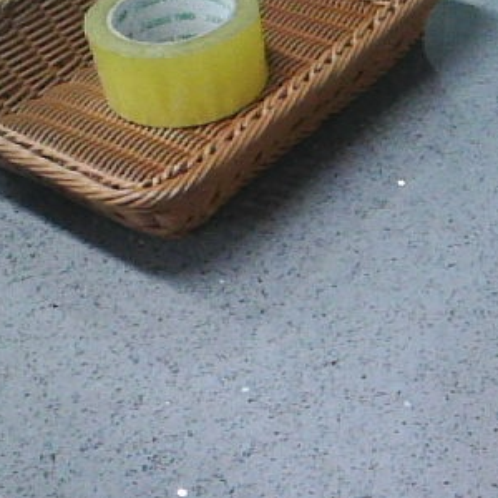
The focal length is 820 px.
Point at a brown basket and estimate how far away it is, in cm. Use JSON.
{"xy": [2, 73], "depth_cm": 54.9}
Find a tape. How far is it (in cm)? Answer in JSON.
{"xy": [180, 58], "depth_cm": 49.0}
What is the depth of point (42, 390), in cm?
41.2
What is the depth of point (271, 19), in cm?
61.0
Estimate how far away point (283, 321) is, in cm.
43.3
